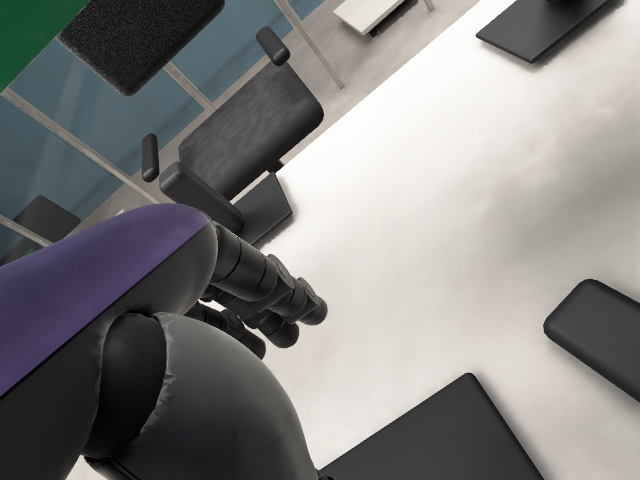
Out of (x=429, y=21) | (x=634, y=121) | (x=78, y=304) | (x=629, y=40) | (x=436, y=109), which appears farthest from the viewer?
(x=429, y=21)

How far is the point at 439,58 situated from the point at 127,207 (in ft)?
9.603

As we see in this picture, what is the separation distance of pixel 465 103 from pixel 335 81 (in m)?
1.798

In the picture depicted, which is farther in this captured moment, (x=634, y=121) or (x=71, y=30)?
(x=71, y=30)

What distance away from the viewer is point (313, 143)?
0.843m

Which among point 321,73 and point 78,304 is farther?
point 321,73

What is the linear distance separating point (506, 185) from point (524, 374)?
0.231 m

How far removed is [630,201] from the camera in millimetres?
448

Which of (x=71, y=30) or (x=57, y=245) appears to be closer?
(x=57, y=245)

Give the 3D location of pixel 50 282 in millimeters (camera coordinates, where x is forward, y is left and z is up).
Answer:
(112, 67, -11)

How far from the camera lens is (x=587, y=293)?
0.401 meters

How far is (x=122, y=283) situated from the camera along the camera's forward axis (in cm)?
13.0

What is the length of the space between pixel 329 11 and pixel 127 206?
195.3cm

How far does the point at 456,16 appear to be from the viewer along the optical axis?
6.940 ft

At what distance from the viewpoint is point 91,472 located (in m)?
0.707

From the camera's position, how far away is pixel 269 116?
141.5 centimetres

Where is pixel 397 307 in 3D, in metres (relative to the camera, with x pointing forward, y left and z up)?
(0.541, -0.094, -0.081)

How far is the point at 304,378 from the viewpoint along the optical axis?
0.564 meters

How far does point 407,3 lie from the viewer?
2449 millimetres

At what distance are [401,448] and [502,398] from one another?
0.108 metres

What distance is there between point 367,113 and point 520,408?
1.799ft

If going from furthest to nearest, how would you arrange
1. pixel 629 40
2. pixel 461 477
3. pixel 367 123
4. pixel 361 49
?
pixel 361 49 > pixel 367 123 > pixel 629 40 > pixel 461 477

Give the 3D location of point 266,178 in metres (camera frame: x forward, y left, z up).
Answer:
(0.842, 0.101, 0.116)
